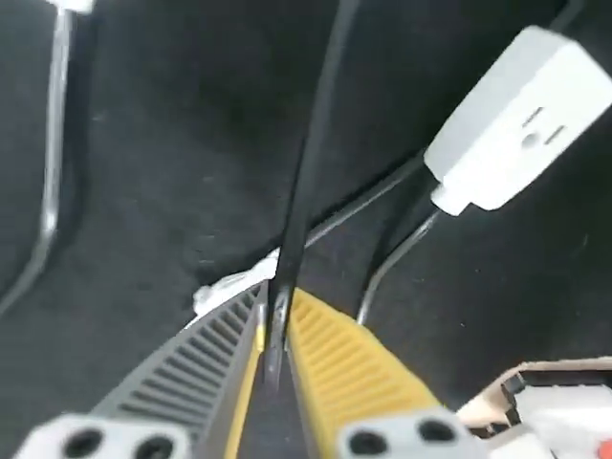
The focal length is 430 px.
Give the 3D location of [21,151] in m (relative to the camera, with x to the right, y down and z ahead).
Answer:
(-0.084, -0.022, 0.134)

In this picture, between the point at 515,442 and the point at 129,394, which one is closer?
the point at 129,394

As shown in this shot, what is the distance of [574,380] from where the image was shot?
23.0cm

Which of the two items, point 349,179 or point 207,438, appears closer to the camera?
point 207,438

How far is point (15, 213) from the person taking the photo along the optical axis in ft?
0.474

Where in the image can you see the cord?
[315, 152]

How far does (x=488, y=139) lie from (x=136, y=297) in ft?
0.445

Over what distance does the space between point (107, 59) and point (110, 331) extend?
0.350 feet

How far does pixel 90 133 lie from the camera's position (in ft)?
0.436

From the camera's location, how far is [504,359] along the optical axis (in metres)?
0.213

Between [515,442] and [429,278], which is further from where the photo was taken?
[515,442]

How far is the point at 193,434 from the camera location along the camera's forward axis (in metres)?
0.074

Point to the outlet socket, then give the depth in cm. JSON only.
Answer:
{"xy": [521, 133], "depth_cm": 12.6}

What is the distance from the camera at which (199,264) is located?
163mm

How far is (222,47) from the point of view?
0.407 ft

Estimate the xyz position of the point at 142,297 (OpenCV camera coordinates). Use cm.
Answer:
(-5.9, 2.9, 16.9)

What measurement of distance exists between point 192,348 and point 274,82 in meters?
0.080

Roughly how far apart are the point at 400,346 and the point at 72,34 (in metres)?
0.173

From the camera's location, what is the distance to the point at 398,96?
0.449ft
